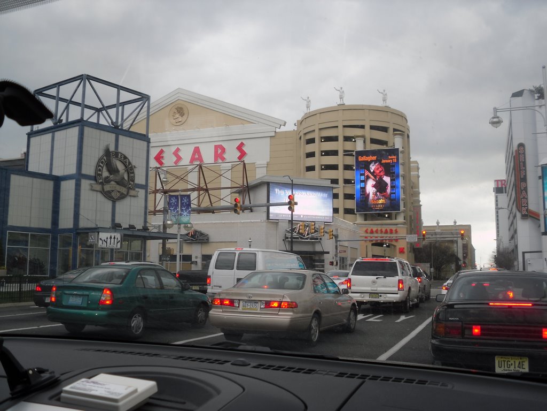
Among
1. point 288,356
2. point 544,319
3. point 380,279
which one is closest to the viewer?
point 288,356

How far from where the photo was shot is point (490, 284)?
6719 millimetres

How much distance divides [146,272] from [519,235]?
3416 cm

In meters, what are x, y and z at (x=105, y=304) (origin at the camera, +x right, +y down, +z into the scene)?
(-2.29, 1.35, 6.86)

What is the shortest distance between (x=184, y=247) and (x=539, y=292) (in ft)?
156

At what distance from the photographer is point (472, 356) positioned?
4.61m

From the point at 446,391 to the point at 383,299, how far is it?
14.6 m

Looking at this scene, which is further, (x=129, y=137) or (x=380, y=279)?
(x=380, y=279)

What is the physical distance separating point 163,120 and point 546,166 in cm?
1663

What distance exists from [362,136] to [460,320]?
72167mm

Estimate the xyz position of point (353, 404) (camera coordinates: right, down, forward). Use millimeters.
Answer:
(340, 838, 2123)

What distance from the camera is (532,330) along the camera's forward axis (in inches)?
187

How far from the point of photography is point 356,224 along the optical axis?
238 feet

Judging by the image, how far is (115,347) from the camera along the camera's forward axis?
3.38 m

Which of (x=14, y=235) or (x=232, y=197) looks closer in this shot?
(x=14, y=235)

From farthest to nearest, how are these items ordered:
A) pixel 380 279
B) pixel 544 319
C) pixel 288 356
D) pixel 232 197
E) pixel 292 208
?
pixel 232 197, pixel 292 208, pixel 380 279, pixel 544 319, pixel 288 356

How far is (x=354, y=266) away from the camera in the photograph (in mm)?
17562

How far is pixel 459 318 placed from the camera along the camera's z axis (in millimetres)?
5348

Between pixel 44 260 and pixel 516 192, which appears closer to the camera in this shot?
pixel 44 260

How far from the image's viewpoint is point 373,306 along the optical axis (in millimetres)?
17281

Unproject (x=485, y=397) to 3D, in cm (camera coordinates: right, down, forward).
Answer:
(91, 82, 215)

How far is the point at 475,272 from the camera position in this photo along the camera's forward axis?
7480 millimetres

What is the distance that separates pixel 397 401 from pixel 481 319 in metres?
3.40
